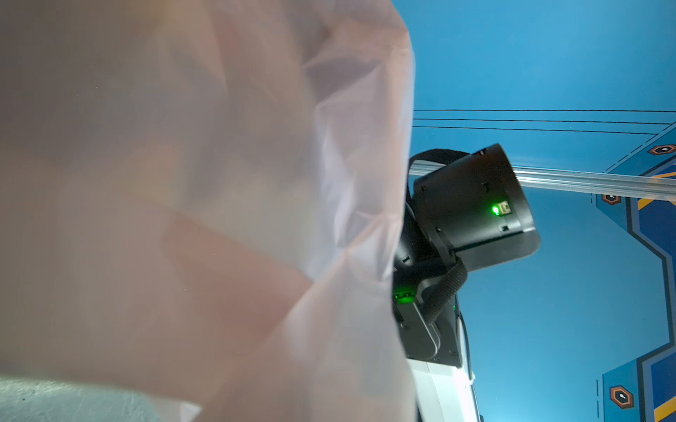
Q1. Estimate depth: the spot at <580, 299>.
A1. 628mm

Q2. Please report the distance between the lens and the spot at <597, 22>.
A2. 386mm

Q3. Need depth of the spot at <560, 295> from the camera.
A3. 643mm

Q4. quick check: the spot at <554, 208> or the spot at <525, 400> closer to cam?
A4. The spot at <525, 400>

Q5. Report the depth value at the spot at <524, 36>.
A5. 435mm

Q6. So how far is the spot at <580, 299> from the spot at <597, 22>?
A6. 610mm

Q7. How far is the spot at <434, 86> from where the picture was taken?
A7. 586mm

